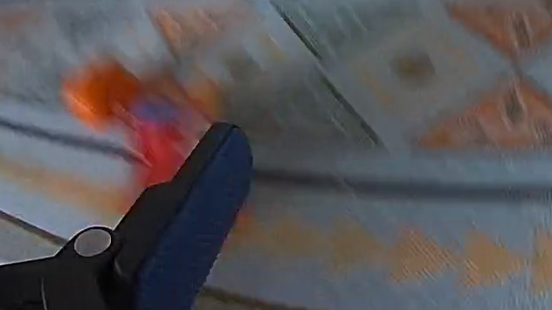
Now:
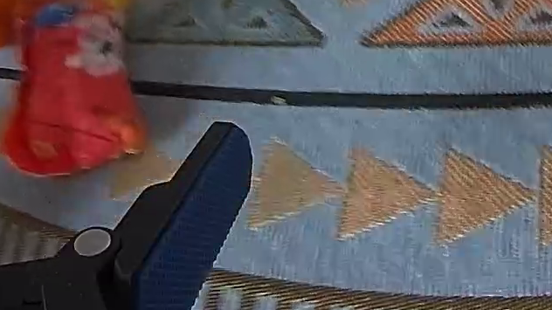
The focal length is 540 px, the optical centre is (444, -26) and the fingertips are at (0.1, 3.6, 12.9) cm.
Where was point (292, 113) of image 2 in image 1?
[357, 197]
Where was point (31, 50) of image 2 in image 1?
[132, 133]
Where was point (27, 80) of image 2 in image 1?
[130, 160]
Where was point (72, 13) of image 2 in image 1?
[171, 107]
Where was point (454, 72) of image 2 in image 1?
[476, 171]
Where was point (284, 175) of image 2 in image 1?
[351, 241]
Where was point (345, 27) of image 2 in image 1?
[394, 130]
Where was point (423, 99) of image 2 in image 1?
[453, 190]
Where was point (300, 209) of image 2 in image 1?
[361, 265]
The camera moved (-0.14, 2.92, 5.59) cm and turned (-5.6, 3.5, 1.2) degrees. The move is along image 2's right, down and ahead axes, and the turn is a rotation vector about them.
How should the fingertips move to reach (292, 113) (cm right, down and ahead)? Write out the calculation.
In image 1: (357, 197)
Lens distortion: significant, but it mostly cancels in the depth
Corrected for the turn = (357, 197) rotated by (5.6, -3.5, -1.2) degrees = (330, 142)
Disparity in x = 330 - 292 = 38 px
Pixels from centre = 330 - 444 = -114 px
Depth = (focal length * move right - pixels from centre * move ahead) / disparity = (540 * (-0.14) - (-114) * 5.59) / 38 = (-75.6 - (-637.26)) / 38 = 561.66 / 38 = 14.8 cm
Right of the camera ≈ -4.4 cm
Down from the camera ≈ 4.0 cm
From the fingertips = (right, down, depth) - fingertips = (-4.4, 4.0, 14.8) - (0.1, 3.6, 12.9) = (-4.5, 0.4, 1.9) cm
Between the fingers? no
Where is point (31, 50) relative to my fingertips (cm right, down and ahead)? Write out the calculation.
In image 1: (132, 133)
Lens distortion: too large to triangulate
Depth by eye ≈ 15.1 cm
Right of the camera ≈ -14.9 cm
Down from the camera ≈ 2.7 cm
From the fingertips = (right, down, depth) - fingertips = (-14.9, 2.7, 15.1) - (0.1, 3.6, 12.9) = (-15.0, -0.9, 2.2) cm
Between the fingers? no
